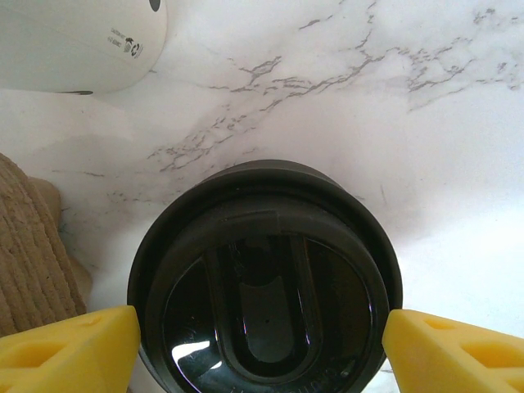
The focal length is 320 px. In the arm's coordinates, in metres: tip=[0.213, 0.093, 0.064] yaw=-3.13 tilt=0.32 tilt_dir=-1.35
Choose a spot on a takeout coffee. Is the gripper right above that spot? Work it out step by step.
Takeout coffee: at (266, 282)
Where the gripper would land: (263, 321)
Error right in the image ≈ 0.001 m
Error up in the image ≈ 0.012 m
Image right, in the arm's axes = (cos(yaw), sin(yaw)) = (cos(-3.13), sin(-3.13)) = (-1.000, -0.012)
Image up, in the arm's axes = (-sin(yaw), cos(yaw)) = (0.012, -1.000)
Move = error right × image right + error up × image up = 0.001 × (-1.000, -0.012) + 0.012 × (0.012, -1.000) = (-0.001, -0.012) m
New position = tip + move = (0.213, 0.093) + (-0.001, -0.012) = (0.212, 0.081) m
Distance to move = √((-0.001)² + (-0.012)²) = 0.012 m
Lined up (within 0.02 m)? 0.012 < 0.02, so yes
